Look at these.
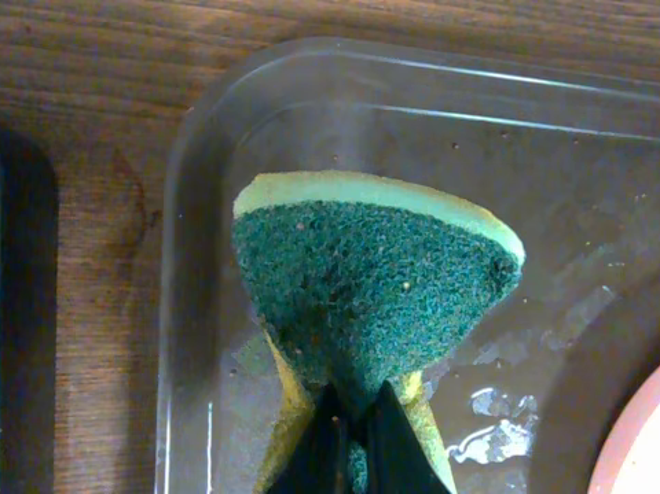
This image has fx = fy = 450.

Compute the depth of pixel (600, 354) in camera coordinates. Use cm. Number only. 16.4
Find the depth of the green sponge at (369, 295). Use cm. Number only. 9.1
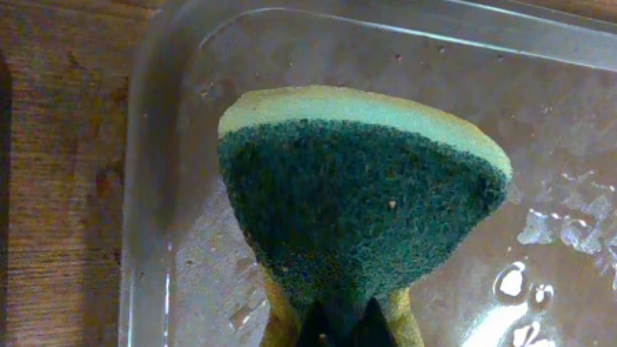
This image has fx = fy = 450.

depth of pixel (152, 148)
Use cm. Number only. 15.2
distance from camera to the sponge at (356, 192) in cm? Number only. 9.0
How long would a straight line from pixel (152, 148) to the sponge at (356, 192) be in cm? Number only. 8.7
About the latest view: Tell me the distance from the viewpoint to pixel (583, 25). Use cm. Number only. 17.6
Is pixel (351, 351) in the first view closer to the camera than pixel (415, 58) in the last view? yes
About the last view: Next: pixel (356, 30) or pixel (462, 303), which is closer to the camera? pixel (356, 30)
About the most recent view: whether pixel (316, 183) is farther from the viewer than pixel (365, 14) no
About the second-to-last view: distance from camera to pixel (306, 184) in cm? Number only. 9.1
